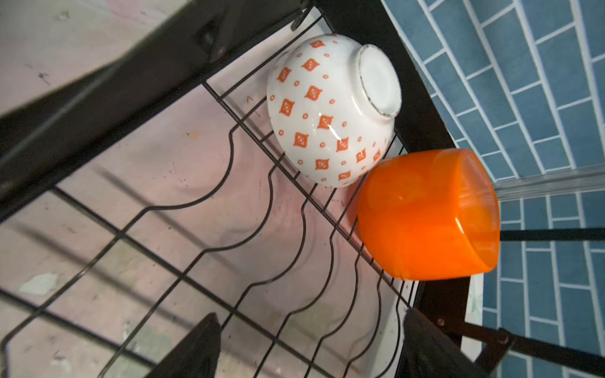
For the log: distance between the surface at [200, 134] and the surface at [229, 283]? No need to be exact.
roughly 0.10 m

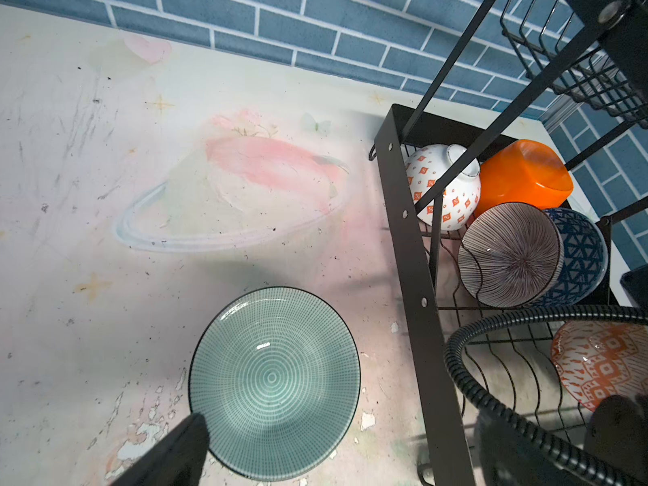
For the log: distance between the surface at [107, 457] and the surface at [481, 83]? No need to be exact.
roughly 0.78 m

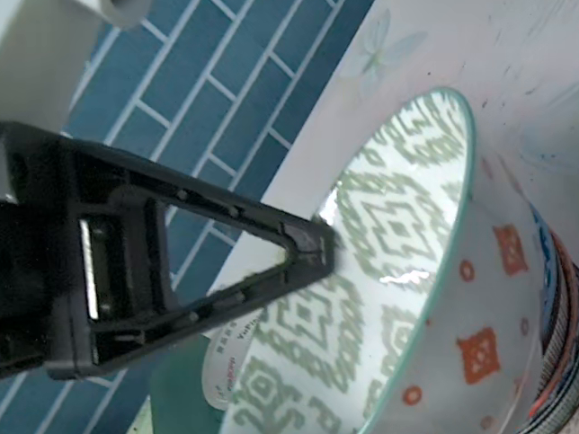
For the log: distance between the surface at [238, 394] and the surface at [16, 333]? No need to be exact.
roughly 0.06 m

